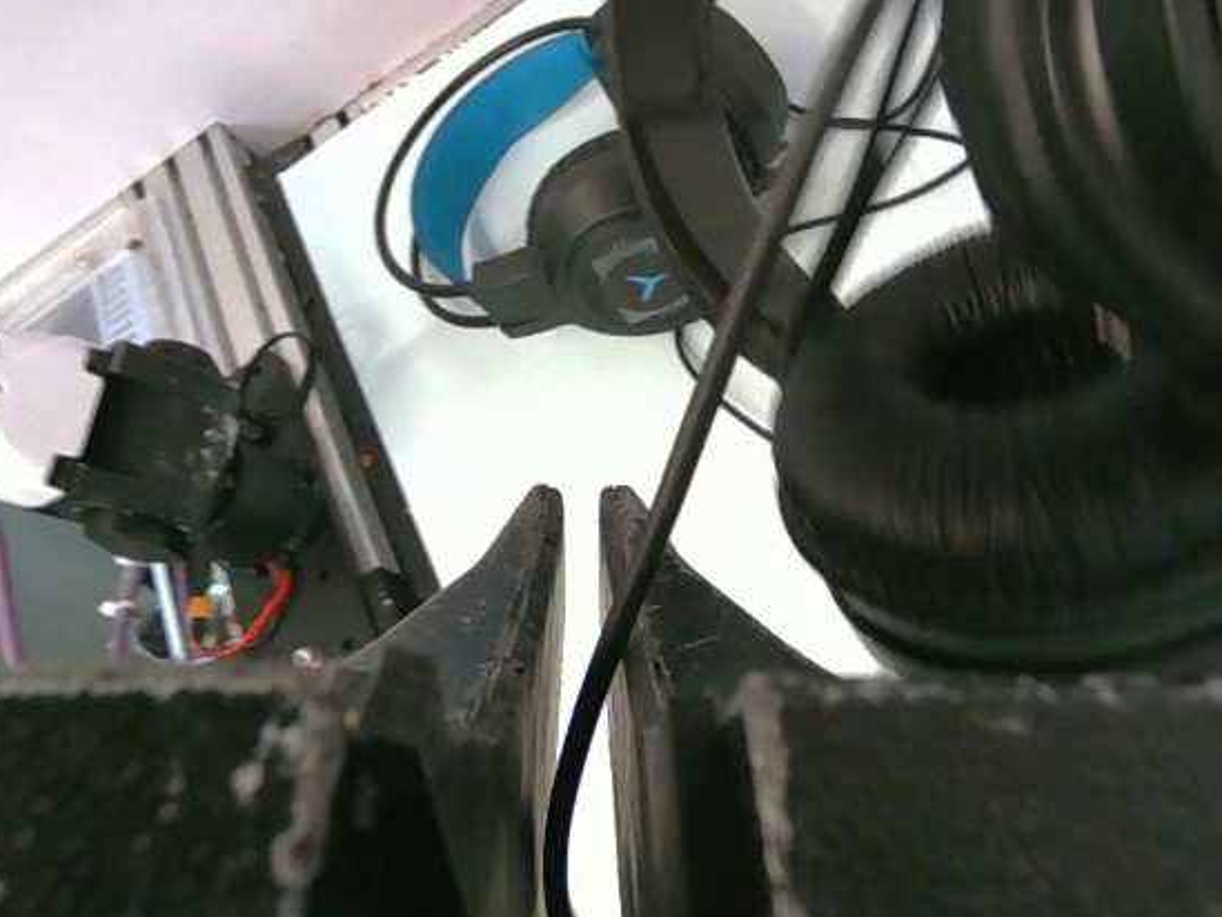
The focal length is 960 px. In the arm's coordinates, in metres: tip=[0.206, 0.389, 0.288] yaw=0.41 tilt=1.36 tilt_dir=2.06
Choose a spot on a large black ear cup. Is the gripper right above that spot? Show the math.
Large black ear cup: pixel (1056, 501)
Spot straight below the gripper: (849, 721)
Gap right in the image: about 0.064 m
Gap up in the image: about -0.016 m, after correcting for the viewing angle (in raw pixels, the point is above the landing spot)
Image right, in the arm's axes = (cos(yaw), sin(yaw)) = (cos(0.41), sin(0.41)) = (0.917, 0.399)
Image up, in the arm's axes = (-sin(yaw), cos(yaw)) = (-0.399, 0.917)
Move = gap right * image right + gap up * image up = 0.064 * (0.917, 0.399) + (-0.016) * (-0.399, 0.917) = (0.065, 0.011) m
Goal = tip + move = (0.206, 0.389) + (0.065, 0.011) = (0.271, 0.400) m
Length of the move = sqrt(0.065^2 + 0.011^2) = 0.066 m
Lined up (within 0.02 m)? 0.066 >= 0.02, so no
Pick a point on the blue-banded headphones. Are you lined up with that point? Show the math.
Blue-banded headphones: pixel (584, 279)
Spot straight below the gripper: (849, 721)
Gap right in the image: about -0.079 m
Gap up in the image: about 0.180 m
Image right, in the arm's axes = (cos(yaw), sin(yaw)) = (cos(0.41), sin(0.41)) = (0.917, 0.399)
Image up, in the arm's axes = (-sin(yaw), cos(yaw)) = (-0.399, 0.917)
Move = gap right * image right + gap up * image up = -0.079 * (0.917, 0.399) + 0.180 * (-0.399, 0.917) = (-0.144, 0.134) m
Goal = tip + move = (0.206, 0.389) + (-0.144, 0.134) = (0.062, 0.523) m
Length of the move = sqrt((-0.144)^2 + 0.134^2) = 0.197 m
Lined up (within 0.02 m)? 0.197 >= 0.02, so no
